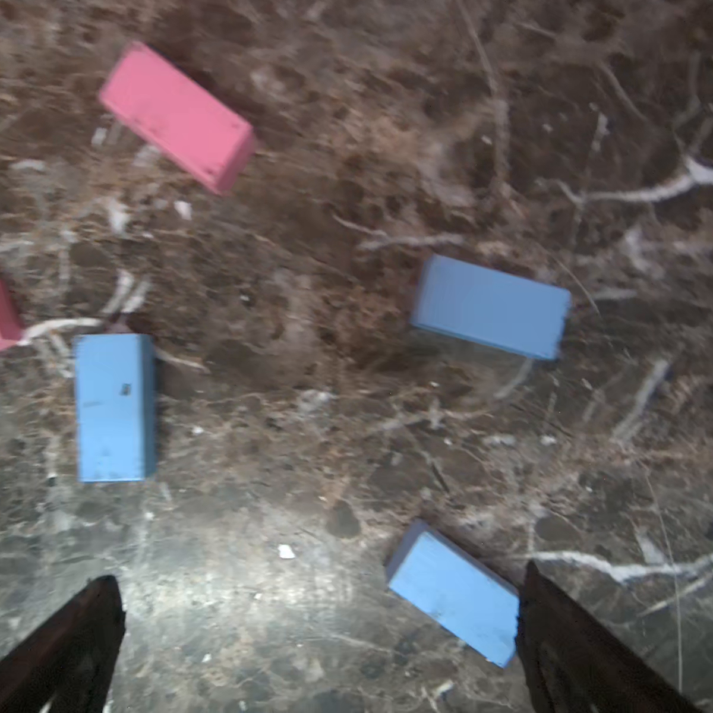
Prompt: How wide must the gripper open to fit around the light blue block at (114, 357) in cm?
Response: I'd estimate 3 centimetres.

